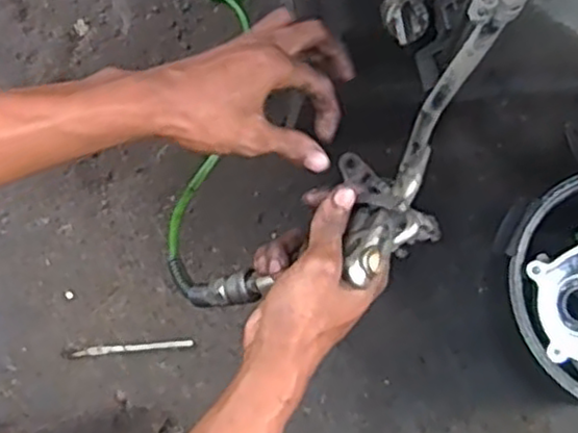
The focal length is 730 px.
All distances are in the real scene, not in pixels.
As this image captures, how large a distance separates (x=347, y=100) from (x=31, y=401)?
483mm

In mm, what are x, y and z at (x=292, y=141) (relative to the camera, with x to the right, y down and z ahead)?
(2, -48, 470)

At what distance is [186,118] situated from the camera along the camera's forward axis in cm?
43.6

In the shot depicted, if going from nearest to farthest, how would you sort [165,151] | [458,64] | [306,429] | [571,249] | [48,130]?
[48,130] < [458,64] < [571,249] < [306,429] < [165,151]

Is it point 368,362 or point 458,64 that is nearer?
point 458,64

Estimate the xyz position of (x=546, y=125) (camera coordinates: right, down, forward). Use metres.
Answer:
(0.308, -0.109, 0.895)

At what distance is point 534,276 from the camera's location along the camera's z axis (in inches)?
27.75

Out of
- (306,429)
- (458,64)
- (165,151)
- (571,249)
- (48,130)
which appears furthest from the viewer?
(165,151)

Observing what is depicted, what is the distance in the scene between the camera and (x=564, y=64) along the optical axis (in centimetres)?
53.4

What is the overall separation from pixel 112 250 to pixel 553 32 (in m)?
0.541

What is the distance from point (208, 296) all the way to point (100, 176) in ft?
1.375

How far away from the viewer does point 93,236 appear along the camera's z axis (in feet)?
2.784

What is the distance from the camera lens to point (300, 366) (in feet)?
1.389

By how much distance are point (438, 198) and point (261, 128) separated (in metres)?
0.451

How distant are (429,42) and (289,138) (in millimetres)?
144

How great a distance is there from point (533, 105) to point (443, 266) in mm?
228

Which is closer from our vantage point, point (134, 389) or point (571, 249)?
point (571, 249)

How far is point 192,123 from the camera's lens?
438 mm

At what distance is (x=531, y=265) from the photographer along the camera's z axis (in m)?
0.706

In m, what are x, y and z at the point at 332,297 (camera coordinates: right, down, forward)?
(0.025, 0.047, 0.425)

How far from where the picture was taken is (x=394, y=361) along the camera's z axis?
0.821 meters

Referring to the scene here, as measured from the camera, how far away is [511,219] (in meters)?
0.726

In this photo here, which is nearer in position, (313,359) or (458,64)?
(313,359)
